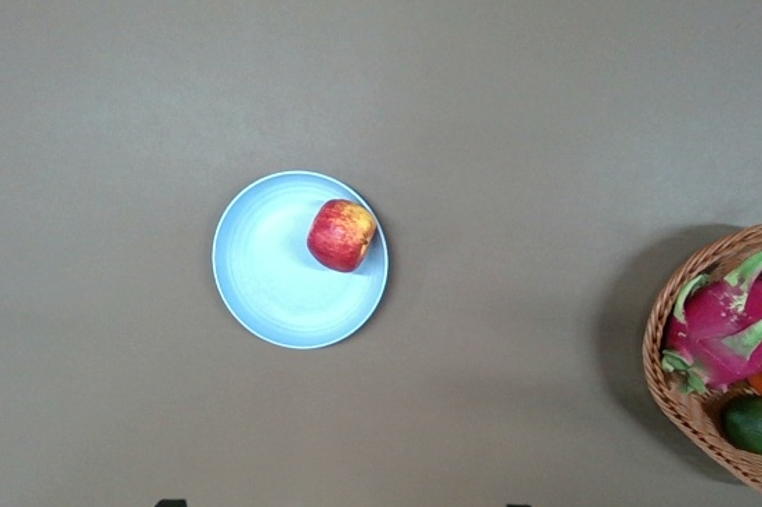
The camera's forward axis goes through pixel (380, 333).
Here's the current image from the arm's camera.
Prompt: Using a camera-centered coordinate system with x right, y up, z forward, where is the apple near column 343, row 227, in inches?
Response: (-1.5, 4.2, 21.2)

